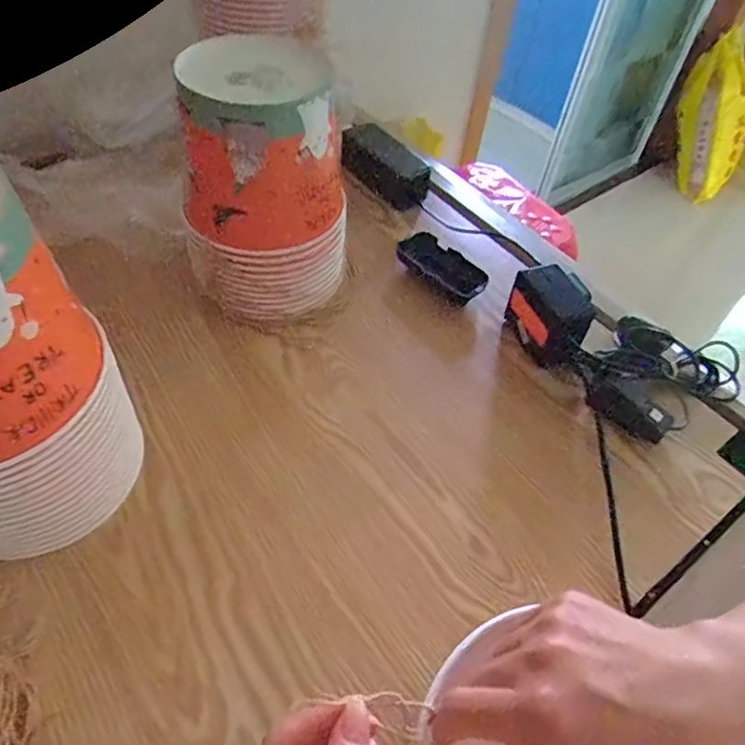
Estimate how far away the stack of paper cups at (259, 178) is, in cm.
56.6
